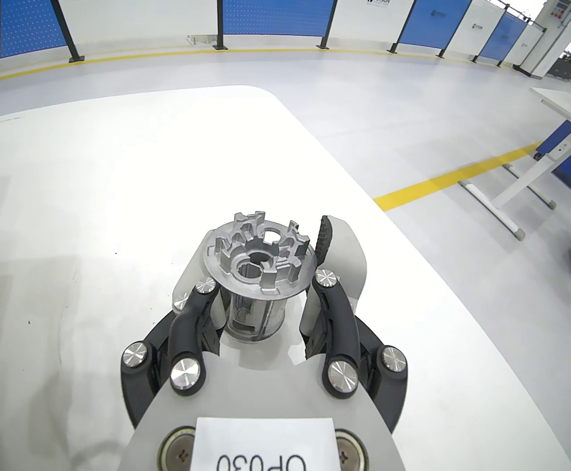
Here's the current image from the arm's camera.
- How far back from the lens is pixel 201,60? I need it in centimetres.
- Approximately 190.1 centimetres.
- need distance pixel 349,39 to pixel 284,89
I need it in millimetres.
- Somewhere around 1881 millimetres.
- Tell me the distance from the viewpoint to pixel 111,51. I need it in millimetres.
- I'd say 1839 millimetres.
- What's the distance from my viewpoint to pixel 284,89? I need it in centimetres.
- About 178.0 centimetres from the camera.
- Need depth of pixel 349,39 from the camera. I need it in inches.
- 106.5 inches or so.
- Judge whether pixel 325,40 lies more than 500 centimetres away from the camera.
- no
